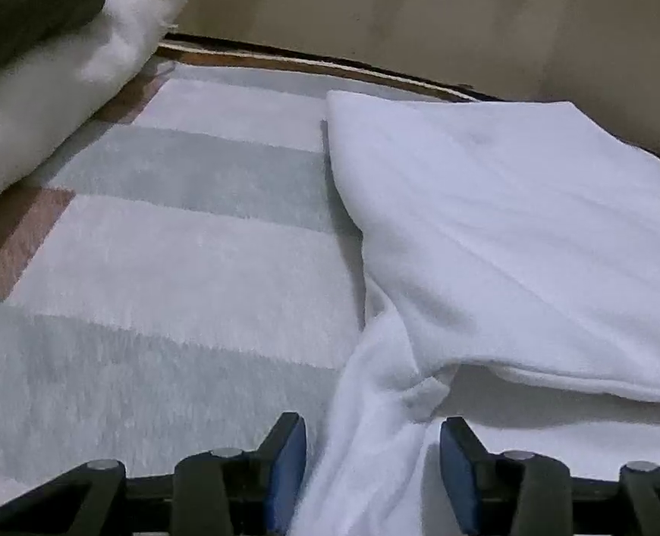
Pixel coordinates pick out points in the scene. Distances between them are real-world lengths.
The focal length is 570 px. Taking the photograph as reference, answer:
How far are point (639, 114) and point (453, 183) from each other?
8.96 inches

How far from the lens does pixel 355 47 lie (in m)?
0.380

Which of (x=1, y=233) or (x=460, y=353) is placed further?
(x=1, y=233)

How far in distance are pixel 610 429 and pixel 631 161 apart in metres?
0.211

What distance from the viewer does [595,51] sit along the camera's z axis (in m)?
0.349

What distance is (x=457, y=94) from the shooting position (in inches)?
14.65

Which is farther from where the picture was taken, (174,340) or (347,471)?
(174,340)

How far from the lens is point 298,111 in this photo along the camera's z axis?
32.0 centimetres

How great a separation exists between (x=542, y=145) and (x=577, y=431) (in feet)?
0.627

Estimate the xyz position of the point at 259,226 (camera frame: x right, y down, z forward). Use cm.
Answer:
(-3.0, -1.8, 23.8)

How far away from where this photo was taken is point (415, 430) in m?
0.164

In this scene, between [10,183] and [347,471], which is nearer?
[347,471]

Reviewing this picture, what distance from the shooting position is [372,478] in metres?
0.151

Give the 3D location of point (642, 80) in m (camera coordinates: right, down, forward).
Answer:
(0.226, -0.141, 0.353)

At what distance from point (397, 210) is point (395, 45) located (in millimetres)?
206

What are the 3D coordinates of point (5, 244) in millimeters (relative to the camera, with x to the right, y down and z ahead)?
(-134, -11, 207)

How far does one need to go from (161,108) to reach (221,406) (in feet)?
0.640

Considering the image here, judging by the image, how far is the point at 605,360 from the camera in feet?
0.562

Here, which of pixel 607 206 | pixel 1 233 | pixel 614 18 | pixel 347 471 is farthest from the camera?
pixel 614 18

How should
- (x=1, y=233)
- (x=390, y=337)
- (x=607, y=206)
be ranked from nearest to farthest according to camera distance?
1. (x=390, y=337)
2. (x=1, y=233)
3. (x=607, y=206)

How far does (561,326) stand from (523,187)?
0.104 meters

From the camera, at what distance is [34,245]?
0.686ft

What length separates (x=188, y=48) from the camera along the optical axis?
373 mm
